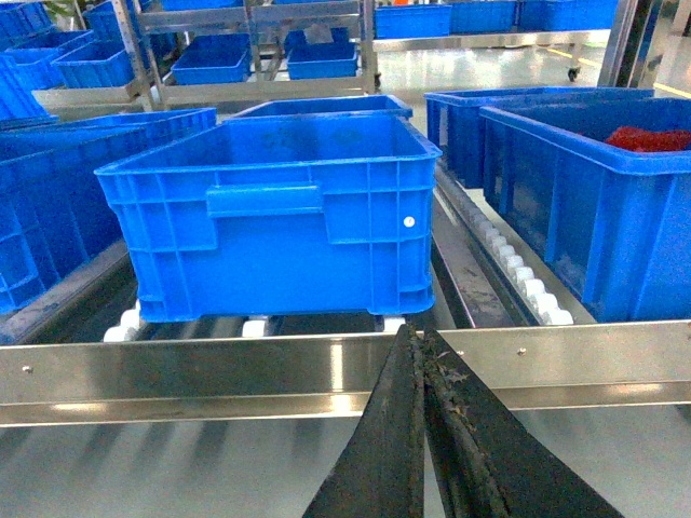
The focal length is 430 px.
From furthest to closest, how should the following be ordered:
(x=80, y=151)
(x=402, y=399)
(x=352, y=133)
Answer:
(x=352, y=133) → (x=80, y=151) → (x=402, y=399)

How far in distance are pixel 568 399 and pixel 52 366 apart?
0.51 meters

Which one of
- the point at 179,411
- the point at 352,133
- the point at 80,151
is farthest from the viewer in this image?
the point at 352,133

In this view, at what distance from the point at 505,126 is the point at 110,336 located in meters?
0.61

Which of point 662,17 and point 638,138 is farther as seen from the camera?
point 662,17

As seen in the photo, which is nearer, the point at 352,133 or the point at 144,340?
the point at 144,340

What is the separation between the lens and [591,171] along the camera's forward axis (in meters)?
0.41

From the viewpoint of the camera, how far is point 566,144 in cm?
44.9

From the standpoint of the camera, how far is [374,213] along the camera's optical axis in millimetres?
397

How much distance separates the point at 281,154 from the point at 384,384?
0.78 meters

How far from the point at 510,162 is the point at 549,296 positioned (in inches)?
12.00

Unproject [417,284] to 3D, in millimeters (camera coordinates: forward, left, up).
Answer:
(440, -67, -17)

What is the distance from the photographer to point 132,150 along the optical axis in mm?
737

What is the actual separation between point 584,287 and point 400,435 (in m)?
0.45

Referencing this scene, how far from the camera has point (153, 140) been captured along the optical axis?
2.652 feet

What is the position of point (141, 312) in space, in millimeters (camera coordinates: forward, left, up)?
(455, 221, -47)

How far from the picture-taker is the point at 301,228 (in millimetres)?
403

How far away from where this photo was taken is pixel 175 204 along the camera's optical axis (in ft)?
1.29

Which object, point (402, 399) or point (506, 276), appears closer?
point (402, 399)

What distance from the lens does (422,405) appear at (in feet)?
0.25

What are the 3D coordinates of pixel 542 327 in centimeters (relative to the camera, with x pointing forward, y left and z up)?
(39.8, -17.7, -5.5)

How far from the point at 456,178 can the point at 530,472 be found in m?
0.88

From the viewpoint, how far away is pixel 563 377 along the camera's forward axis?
419 mm
